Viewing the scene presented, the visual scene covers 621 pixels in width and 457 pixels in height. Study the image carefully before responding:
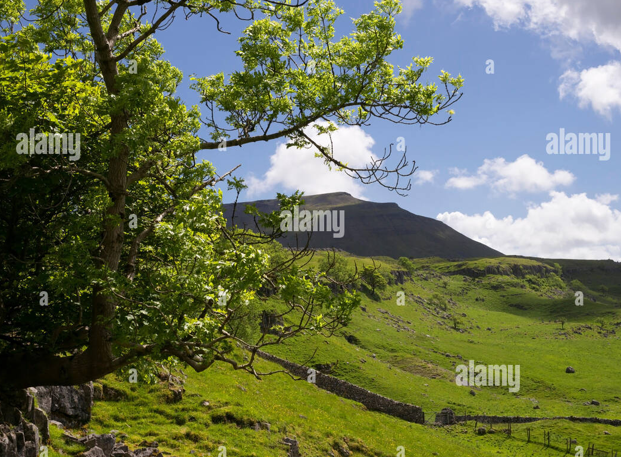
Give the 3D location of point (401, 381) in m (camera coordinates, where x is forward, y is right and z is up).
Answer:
(71.08, 14.36, -24.13)

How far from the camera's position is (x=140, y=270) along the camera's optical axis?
43.7 ft

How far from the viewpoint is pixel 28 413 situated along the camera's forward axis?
46.3ft

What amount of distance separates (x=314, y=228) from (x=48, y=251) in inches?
288

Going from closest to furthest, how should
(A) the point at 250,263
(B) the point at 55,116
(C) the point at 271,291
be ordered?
1. (A) the point at 250,263
2. (B) the point at 55,116
3. (C) the point at 271,291

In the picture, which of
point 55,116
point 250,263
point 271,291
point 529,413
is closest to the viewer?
point 250,263

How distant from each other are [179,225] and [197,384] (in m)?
19.9

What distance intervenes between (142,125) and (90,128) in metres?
2.20

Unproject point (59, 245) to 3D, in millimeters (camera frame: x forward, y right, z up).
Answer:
(11350, -6204, -439)

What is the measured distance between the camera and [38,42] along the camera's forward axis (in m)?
13.9

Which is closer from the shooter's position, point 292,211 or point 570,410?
point 292,211

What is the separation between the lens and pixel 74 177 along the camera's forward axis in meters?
12.5

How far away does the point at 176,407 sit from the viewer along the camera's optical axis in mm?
21980

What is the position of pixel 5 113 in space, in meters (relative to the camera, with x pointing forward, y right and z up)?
(10.30, -6.77, 2.54)

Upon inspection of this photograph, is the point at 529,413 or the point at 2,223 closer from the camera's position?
the point at 2,223

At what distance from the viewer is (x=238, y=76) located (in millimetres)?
13185

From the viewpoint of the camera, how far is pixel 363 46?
12.4 metres

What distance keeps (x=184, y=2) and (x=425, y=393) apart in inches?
2646

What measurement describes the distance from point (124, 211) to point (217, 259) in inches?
149

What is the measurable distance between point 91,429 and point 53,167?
38.1 feet

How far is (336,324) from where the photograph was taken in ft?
35.0

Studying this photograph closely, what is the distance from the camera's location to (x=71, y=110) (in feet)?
37.4

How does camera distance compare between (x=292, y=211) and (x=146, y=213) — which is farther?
(x=146, y=213)
